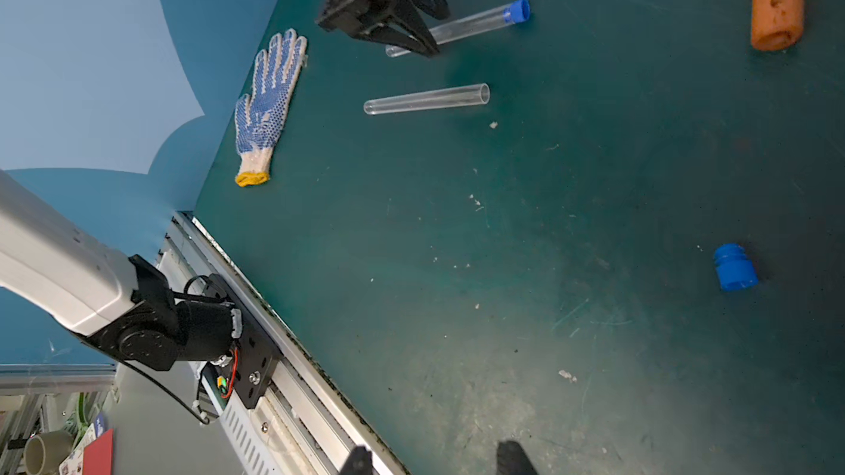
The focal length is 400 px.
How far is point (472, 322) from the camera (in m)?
0.309
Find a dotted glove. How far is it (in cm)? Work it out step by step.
Location: (268, 101)
Edge pixels: (238, 184), (287, 29)
Apparent span = √((287 − 238)² + (184 − 29)²) = 163 px
Actual span ≈ 22.1 cm
Depth = focal length × actual span / apparent span = 400 × 22.1 / 163 = 54.2 cm
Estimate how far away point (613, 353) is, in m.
0.246
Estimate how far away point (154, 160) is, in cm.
61.3
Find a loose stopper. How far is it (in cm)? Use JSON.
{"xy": [734, 267], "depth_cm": 20.8}
